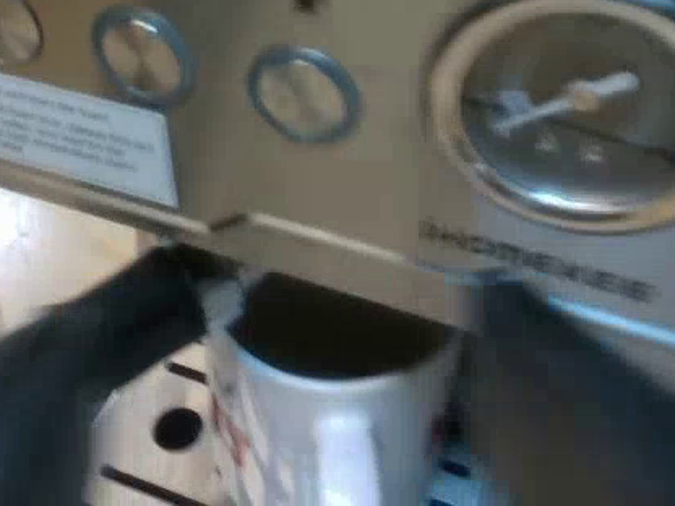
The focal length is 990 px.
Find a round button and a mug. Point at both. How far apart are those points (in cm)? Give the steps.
Round button: at (304, 93), depth ≈ 16.5 cm
Mug: at (330, 383), depth ≈ 26.7 cm
Gap in the image plane ≈ 7.5 cm
Depth gap = 26.7 - 16.5 = 10.2 cm
Straight-line distance = √(gap in the image plane² + depth gap²) = √(7.5² + 10.2²) = 12.7 cm
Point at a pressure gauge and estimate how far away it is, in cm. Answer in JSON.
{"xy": [589, 104], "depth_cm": 14.9}
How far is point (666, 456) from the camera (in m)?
0.085
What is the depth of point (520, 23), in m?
0.142
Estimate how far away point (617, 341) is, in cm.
17.6
